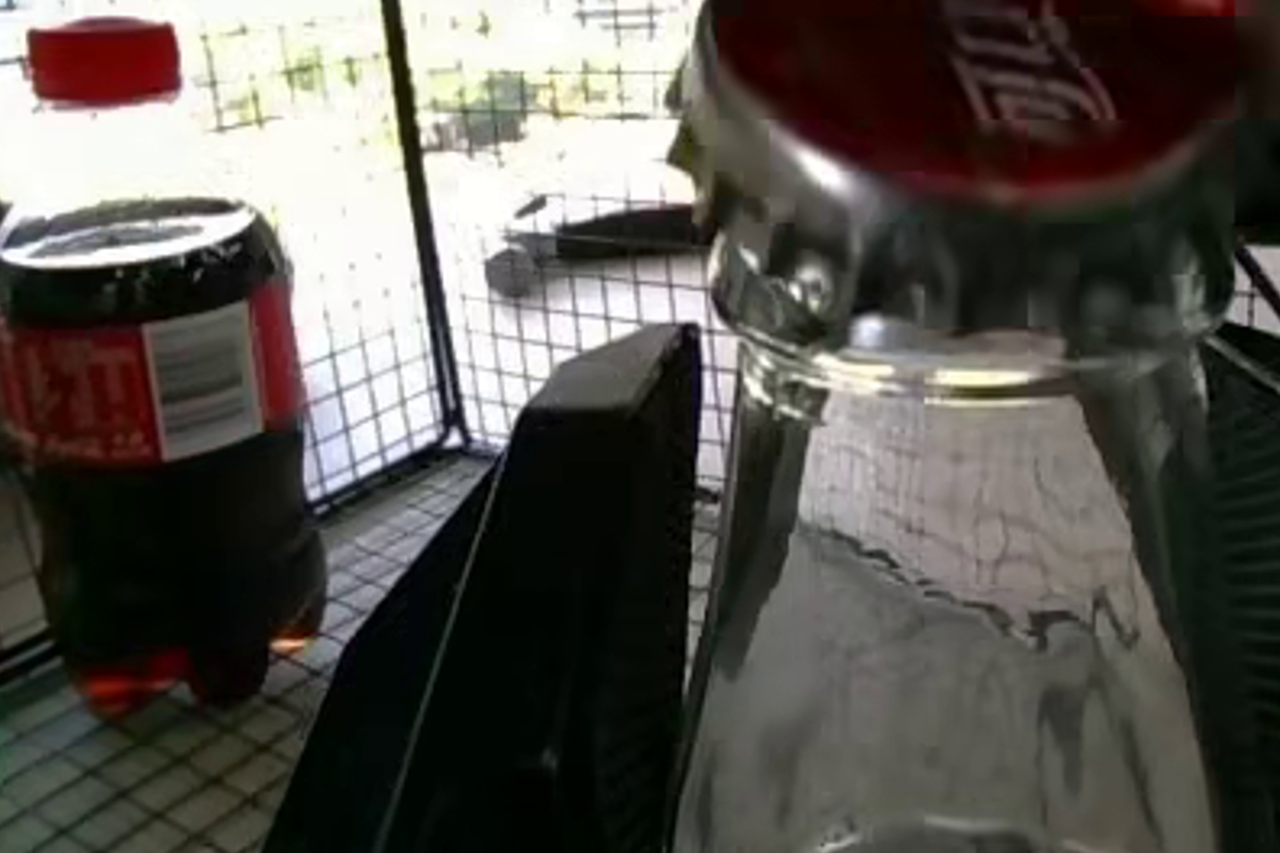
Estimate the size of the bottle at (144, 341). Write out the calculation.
Physical size ≈ 15.3 cm
Opposite edges: (105, 21), (185, 678)
Size in the image = √((185 − 105)² + (678 − 21)²) = 662 px
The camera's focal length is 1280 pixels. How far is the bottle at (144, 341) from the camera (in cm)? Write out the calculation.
Depth = focal length × physical size ÷ size in the image = 1280 × 15.3 ÷ 662 = 29.6 cm
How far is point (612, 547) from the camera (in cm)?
7.2
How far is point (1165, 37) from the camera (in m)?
0.07
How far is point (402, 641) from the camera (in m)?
0.07
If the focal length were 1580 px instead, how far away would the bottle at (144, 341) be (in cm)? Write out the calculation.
Depth = focal length × physical size ÷ size in the image = 1580 × 15.3 ÷ 662 = 36.5 cm
